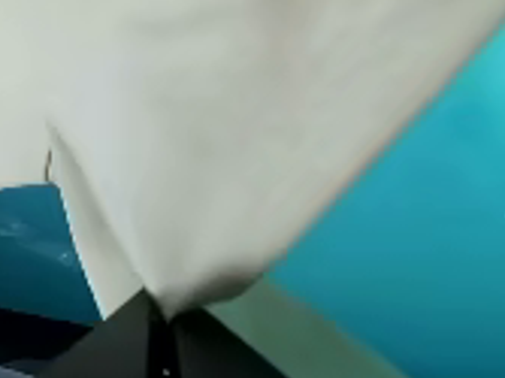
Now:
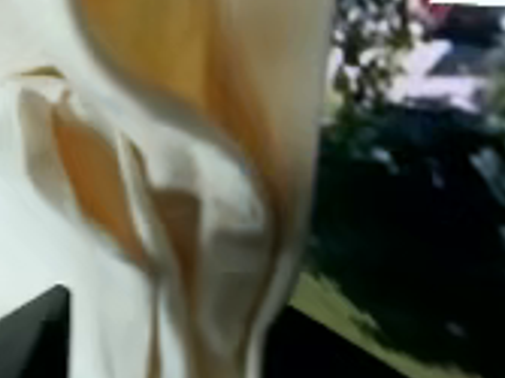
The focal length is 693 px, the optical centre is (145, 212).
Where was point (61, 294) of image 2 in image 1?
on the gripper
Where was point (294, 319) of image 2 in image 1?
on the gripper
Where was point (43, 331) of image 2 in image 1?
on the gripper
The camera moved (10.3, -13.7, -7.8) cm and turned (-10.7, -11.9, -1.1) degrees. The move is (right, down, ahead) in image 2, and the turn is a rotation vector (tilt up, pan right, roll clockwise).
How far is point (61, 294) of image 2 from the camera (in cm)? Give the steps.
Match in image 1: it moves with the camera, so can't triangulate
Estimated depth ≈ 15.6 cm
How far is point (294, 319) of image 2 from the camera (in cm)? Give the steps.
Match in image 1: it moves with the camera, so can't triangulate
Estimated depth ≈ 14.1 cm
